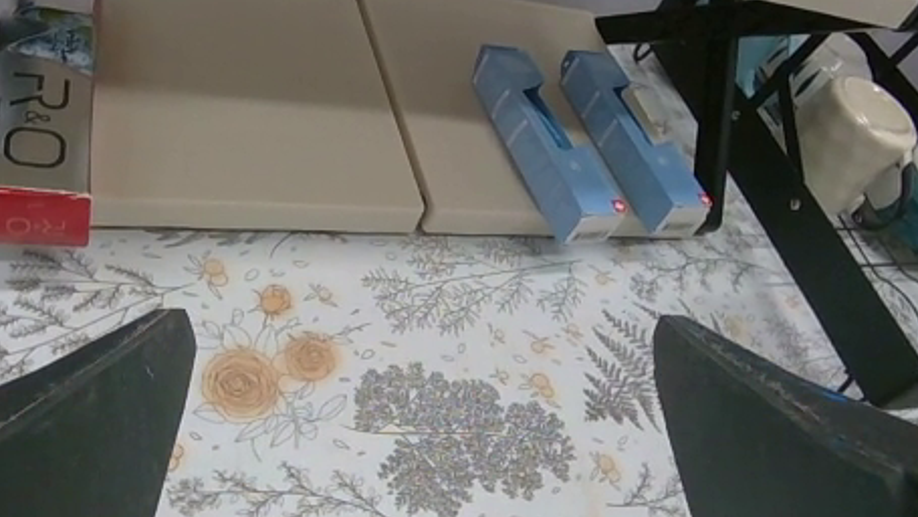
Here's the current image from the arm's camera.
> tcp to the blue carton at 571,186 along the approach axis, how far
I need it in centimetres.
26.3 centimetres.
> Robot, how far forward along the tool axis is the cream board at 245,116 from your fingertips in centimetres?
28.1 centimetres.
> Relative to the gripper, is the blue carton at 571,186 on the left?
No.
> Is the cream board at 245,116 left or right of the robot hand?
Left.
